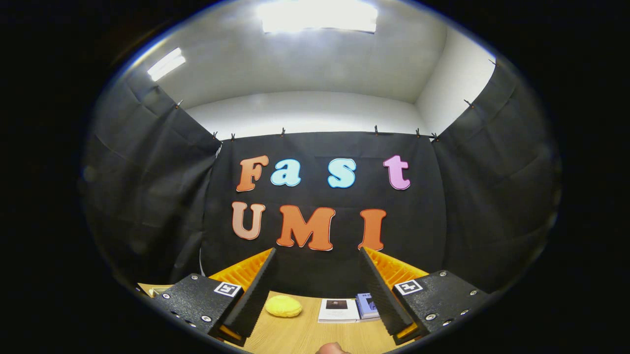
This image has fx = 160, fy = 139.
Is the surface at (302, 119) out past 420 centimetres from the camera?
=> no
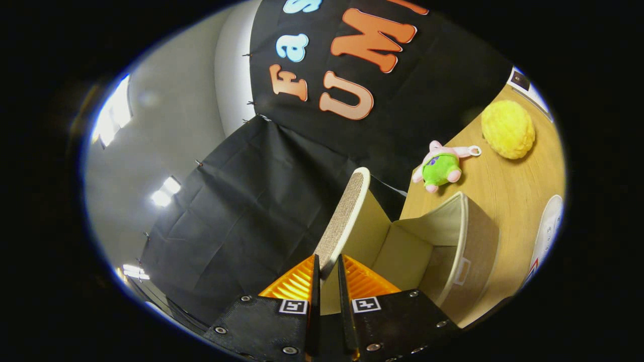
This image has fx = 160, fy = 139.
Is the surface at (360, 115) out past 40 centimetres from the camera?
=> yes
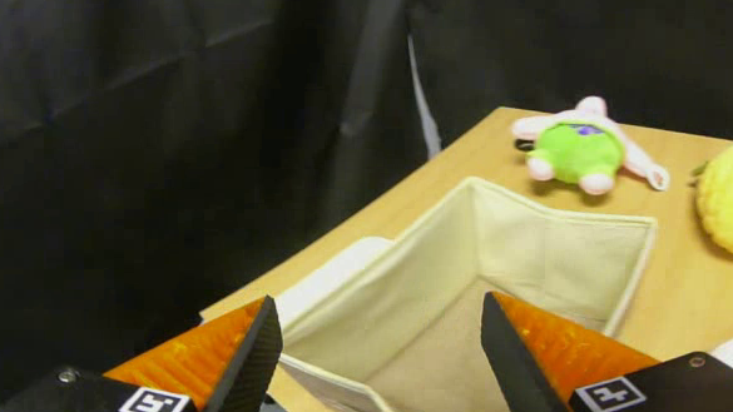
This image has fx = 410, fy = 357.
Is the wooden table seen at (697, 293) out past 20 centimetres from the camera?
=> yes
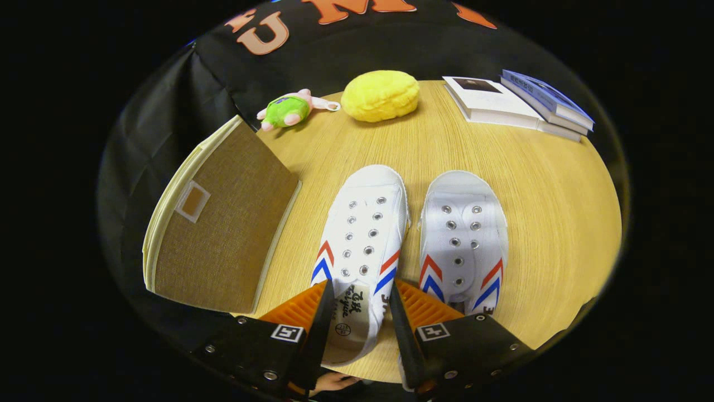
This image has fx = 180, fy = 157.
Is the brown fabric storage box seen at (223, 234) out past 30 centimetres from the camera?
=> no
